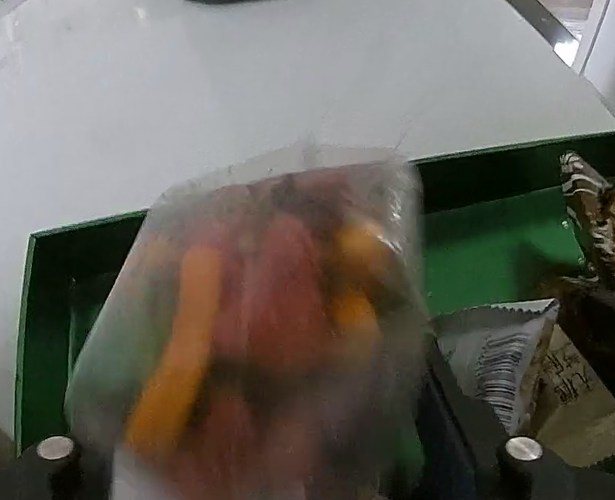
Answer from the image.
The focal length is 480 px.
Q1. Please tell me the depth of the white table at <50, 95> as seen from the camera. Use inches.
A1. The white table at <50, 95> sits about 10.0 inches away.

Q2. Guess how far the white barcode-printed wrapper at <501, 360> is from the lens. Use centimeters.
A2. About 12.2 centimeters.

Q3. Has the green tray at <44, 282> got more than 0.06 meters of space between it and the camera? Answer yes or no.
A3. yes

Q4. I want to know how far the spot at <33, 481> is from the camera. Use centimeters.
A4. About 6.3 centimeters from the camera.

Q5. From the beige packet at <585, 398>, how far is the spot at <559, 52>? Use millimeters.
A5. My estimate is 1839 millimeters.

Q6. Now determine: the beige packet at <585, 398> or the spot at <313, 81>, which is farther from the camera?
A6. The spot at <313, 81> sits farther back.

